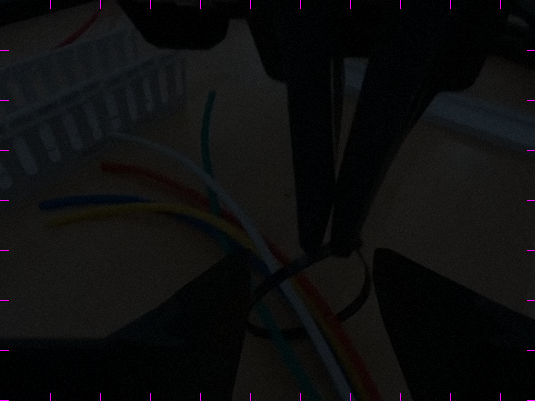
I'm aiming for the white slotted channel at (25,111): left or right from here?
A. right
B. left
B.
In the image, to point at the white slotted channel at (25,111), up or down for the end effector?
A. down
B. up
B.
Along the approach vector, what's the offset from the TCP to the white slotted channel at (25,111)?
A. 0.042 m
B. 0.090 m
B.
